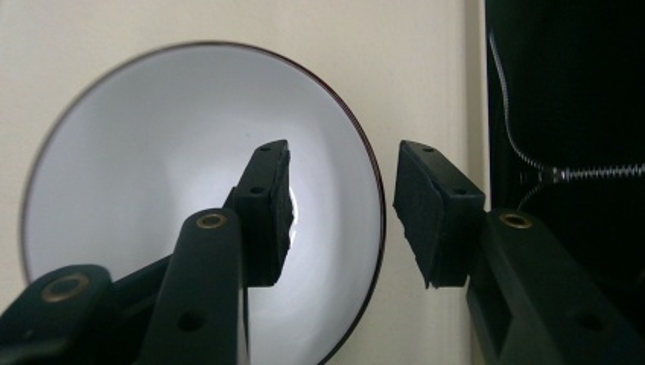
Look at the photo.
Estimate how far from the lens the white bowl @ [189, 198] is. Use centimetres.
18.1 centimetres
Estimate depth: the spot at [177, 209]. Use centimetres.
18.2 centimetres
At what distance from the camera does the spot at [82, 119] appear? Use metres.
0.155 metres
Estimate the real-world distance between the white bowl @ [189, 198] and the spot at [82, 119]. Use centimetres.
6.2 centimetres
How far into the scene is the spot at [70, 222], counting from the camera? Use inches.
6.6 inches
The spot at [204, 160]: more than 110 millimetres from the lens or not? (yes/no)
yes
